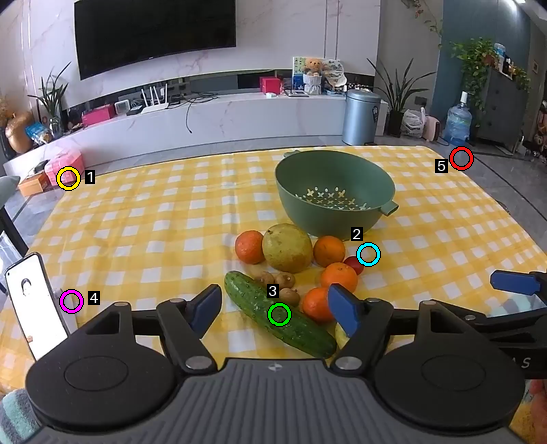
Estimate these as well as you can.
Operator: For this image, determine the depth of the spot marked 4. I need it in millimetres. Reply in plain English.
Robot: 281 mm from the camera.
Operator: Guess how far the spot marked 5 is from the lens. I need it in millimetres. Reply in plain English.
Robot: It's about 1796 mm away.
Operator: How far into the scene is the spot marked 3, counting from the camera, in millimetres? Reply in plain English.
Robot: Around 262 mm.
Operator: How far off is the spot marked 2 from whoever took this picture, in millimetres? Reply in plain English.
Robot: Looks like 375 mm.
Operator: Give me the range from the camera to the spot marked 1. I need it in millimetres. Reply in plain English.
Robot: About 1403 mm.
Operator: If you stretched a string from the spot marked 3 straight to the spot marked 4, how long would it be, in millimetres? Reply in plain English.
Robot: That's roughly 309 mm.
